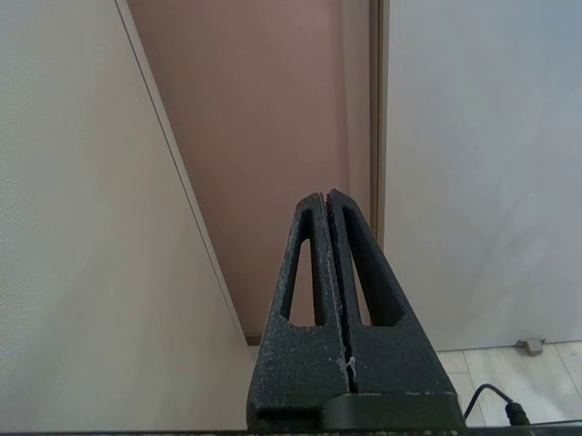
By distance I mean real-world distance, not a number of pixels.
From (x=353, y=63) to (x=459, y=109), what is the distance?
153mm

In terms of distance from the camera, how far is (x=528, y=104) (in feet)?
1.651

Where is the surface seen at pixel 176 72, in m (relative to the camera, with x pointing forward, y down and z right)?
(0.566, -0.209, -0.168)

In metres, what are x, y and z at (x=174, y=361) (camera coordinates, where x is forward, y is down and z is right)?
(0.476, 0.176, -0.144)

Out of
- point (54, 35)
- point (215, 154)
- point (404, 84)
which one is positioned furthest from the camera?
point (215, 154)

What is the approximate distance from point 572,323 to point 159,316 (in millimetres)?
756

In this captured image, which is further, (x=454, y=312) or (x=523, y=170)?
(x=454, y=312)

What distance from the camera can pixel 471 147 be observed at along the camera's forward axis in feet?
1.800

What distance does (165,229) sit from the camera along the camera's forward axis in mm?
513

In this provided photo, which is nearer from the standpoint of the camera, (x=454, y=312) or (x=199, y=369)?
(x=199, y=369)

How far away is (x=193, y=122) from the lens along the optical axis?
2.010 feet

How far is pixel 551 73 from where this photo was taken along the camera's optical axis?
0.478 m

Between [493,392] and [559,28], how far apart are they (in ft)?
2.061

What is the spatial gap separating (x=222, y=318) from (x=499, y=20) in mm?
574

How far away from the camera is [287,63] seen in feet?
1.781

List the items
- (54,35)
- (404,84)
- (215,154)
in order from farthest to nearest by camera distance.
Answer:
1. (215,154)
2. (404,84)
3. (54,35)

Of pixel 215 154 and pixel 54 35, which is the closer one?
pixel 54 35

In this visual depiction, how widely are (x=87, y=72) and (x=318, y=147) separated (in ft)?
1.092

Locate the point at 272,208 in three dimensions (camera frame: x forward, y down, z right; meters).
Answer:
(0.697, -0.017, -0.036)

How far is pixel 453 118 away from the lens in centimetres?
52.8

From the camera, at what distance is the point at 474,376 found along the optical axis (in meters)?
0.769

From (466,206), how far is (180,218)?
427 mm

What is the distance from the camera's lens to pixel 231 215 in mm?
719
